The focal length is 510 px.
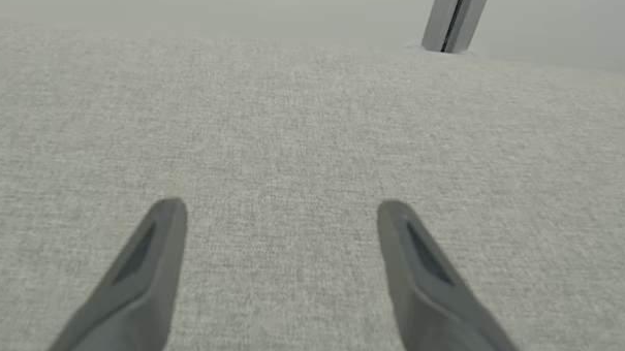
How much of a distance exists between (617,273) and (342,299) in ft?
0.36

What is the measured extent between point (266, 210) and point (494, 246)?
0.09 m

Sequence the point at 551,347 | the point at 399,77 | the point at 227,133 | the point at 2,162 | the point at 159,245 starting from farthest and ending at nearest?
the point at 399,77
the point at 227,133
the point at 2,162
the point at 551,347
the point at 159,245

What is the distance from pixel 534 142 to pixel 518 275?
99 mm

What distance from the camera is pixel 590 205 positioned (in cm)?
22.1

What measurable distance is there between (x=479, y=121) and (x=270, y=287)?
0.16 m

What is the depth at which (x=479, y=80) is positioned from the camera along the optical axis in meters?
0.32

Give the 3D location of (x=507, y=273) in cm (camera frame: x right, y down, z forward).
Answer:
(7.1, 3.5, 18.4)

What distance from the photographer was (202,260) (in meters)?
0.17

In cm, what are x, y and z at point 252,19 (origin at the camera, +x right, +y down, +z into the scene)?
(-7.4, -19.7, 63.0)

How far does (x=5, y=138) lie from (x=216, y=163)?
9.1 cm

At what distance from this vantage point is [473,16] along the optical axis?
25.59 inches

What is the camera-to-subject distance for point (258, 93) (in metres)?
0.27

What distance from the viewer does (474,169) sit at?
0.23 meters

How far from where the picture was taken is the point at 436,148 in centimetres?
24.2

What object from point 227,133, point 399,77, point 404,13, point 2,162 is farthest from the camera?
point 404,13

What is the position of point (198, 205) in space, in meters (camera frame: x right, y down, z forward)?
(-0.043, 0.011, 0.191)

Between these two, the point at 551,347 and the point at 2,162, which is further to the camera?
the point at 2,162

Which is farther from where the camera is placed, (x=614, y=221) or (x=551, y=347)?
(x=614, y=221)

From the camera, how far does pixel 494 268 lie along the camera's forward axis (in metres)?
0.18

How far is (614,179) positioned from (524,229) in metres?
0.07

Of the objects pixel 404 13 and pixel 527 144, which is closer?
pixel 527 144

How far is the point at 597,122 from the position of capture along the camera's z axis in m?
0.29
